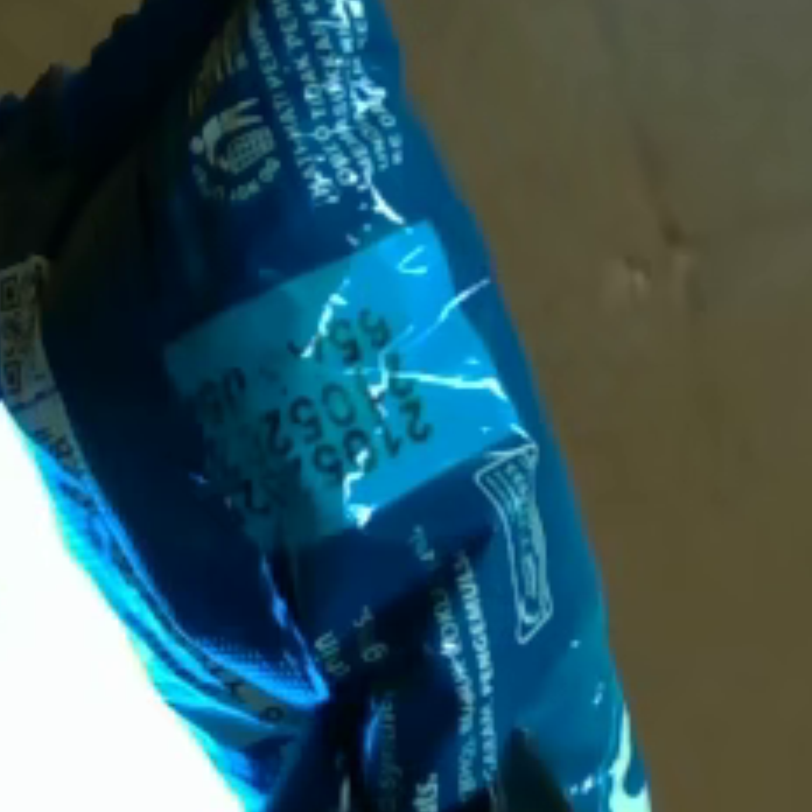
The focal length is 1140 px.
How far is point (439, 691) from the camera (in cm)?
8.4
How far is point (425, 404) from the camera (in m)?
0.09
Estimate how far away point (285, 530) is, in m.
0.09
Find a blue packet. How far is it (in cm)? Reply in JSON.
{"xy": [253, 344], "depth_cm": 8.6}
